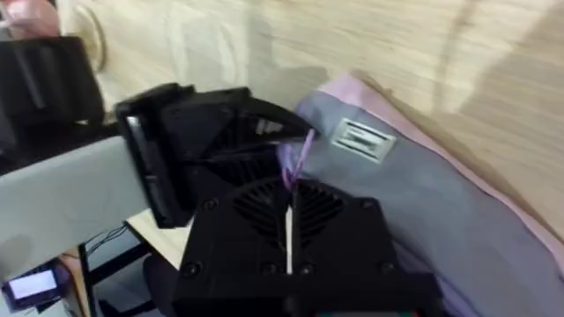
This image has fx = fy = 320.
* **farthest of the point at (x=106, y=223) and the point at (x=40, y=272):** the point at (x=40, y=272)
* **the point at (x=473, y=70) depth from viewpoint:** 8 in
* **d(the point at (x=409, y=40), the point at (x=471, y=78)):** 2 in
* **camera depth of the point at (x=409, y=40):** 9 in
* **the point at (x=224, y=113) camera depth:** 8 in
